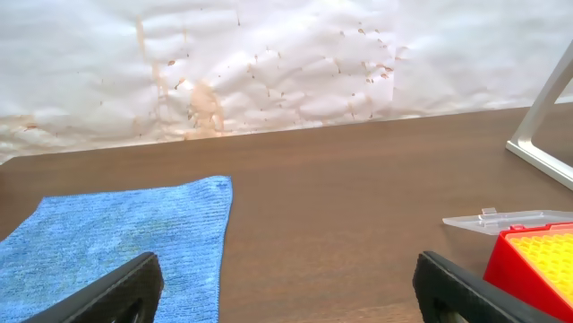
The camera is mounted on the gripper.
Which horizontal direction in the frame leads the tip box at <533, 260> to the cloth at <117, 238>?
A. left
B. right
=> A
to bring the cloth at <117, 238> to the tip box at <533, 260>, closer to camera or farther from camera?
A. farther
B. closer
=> B
